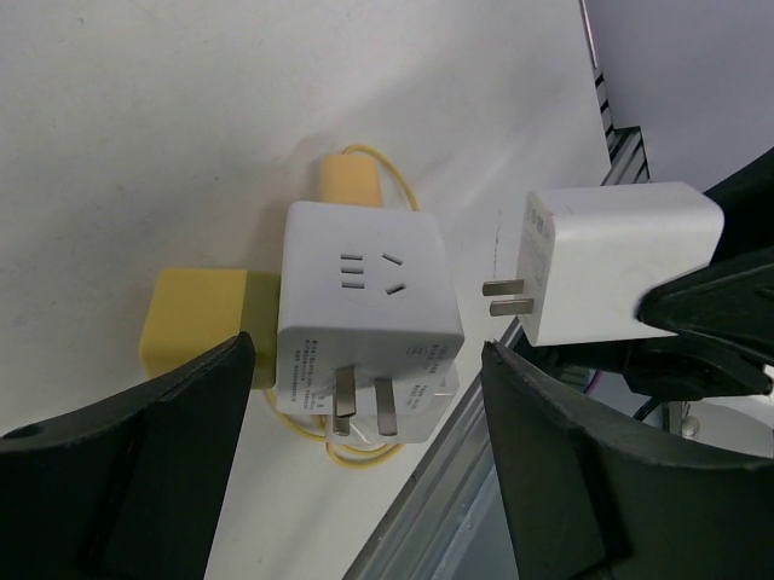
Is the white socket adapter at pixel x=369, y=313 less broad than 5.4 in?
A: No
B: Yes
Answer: B
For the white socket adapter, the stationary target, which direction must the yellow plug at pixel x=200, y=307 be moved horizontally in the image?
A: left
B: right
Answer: B
